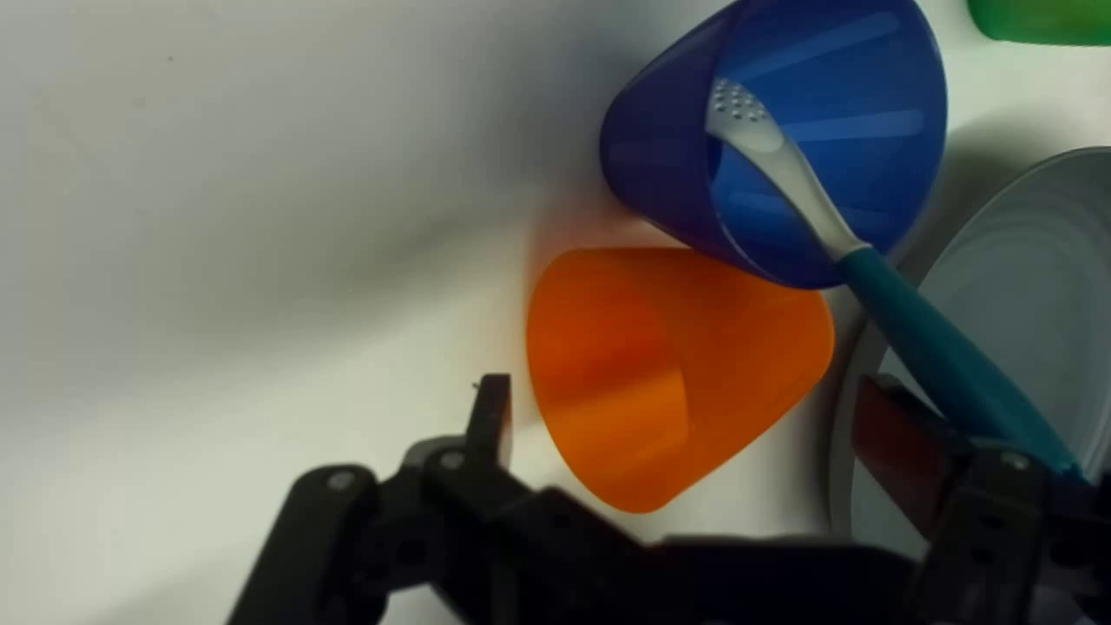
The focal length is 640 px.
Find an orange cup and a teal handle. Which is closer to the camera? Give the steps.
Orange cup: at (680, 348), depth ≈ 16.5 cm
Teal handle: at (977, 398), depth ≈ 12.5 cm
Depths: 12.5 < 16.5
Answer: teal handle
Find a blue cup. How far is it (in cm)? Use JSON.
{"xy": [835, 62], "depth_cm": 18.1}
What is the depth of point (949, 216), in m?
0.288
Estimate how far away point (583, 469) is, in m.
0.214
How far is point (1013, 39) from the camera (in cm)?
26.7
